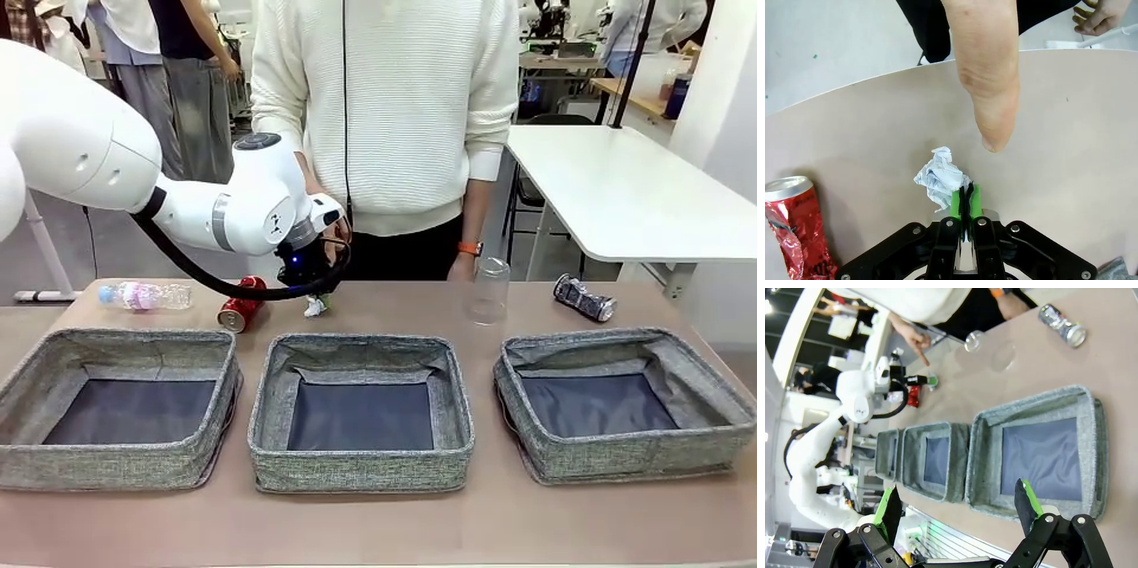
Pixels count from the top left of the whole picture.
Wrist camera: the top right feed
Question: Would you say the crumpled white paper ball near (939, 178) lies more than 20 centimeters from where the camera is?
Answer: no

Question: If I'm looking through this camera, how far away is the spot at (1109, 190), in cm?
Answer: Roughly 18.5 centimeters.

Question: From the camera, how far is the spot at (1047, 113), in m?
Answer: It's roughly 0.164 meters from the lens.

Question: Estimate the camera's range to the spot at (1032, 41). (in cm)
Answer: Maybe 99.1 centimeters.

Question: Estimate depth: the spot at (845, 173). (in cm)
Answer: It's roughly 15.5 centimeters from the lens.

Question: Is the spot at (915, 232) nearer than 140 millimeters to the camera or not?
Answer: yes

